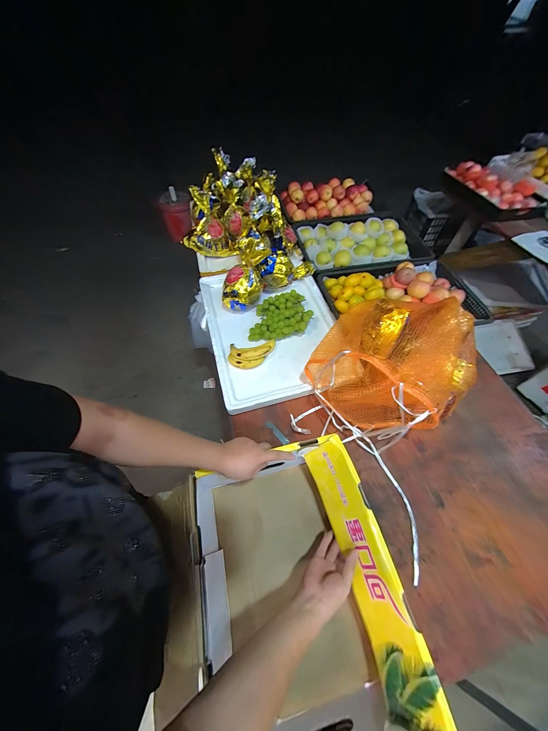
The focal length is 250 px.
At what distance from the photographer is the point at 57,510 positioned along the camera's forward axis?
22.0 cm

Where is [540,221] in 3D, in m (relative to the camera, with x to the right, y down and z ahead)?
(1.511, -0.817, 1.406)

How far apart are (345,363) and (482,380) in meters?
0.54

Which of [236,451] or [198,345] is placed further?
[198,345]

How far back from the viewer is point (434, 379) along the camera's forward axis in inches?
22.36

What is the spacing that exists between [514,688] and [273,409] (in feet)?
3.73

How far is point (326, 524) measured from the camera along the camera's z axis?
0.59m

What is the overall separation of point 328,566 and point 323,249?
1140mm

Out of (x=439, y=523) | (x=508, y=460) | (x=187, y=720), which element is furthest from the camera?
(x=508, y=460)

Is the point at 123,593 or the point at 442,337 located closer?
the point at 123,593

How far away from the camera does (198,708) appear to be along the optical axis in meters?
0.28

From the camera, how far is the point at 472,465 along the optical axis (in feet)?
2.27

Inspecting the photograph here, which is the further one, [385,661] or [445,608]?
[445,608]

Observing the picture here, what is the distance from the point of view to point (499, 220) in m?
1.48

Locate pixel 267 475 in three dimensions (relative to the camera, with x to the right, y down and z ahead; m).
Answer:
(-0.017, 0.290, 0.654)

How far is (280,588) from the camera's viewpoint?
0.54 m

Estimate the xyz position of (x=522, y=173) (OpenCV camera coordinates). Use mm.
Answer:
(1500, -1156, 1493)

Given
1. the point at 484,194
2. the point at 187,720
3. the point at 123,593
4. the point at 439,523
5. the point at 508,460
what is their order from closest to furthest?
the point at 123,593 → the point at 187,720 → the point at 439,523 → the point at 508,460 → the point at 484,194

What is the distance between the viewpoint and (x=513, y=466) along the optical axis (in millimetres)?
688

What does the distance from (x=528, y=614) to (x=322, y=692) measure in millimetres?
459

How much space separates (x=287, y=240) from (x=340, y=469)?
3.031 ft

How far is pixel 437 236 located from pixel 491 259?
694 millimetres

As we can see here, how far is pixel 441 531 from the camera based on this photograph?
1.961ft
